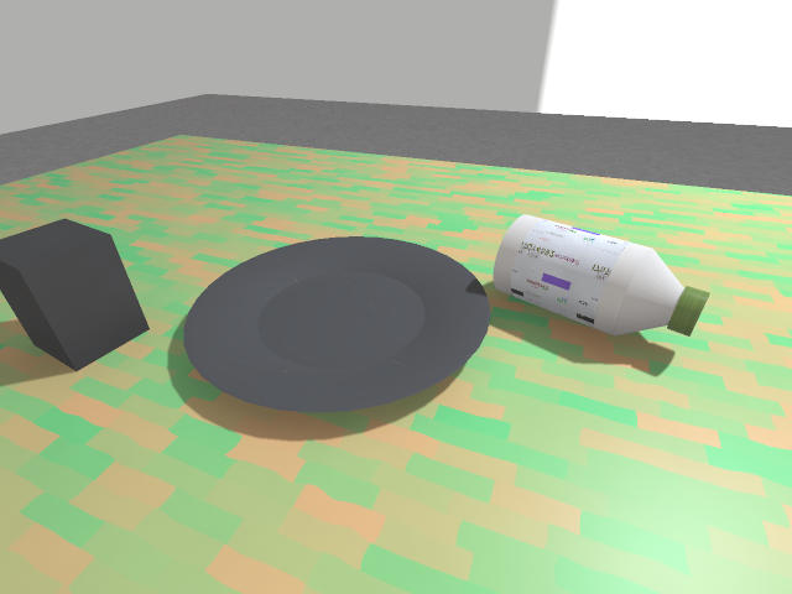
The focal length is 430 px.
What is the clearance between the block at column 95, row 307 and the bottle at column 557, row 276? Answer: 10.1 inches
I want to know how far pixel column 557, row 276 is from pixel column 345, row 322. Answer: 6.0 inches
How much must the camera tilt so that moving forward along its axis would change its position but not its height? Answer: 33 deg
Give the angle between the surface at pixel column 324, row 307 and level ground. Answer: 0 deg
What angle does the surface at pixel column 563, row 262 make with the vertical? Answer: 37 deg
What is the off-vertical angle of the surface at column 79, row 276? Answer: 0 deg
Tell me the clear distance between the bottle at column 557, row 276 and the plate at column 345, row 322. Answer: 0.4 inches
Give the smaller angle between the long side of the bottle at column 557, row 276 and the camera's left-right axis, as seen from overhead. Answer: 41 deg
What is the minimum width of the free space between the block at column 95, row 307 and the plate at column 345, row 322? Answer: 1.3 inches
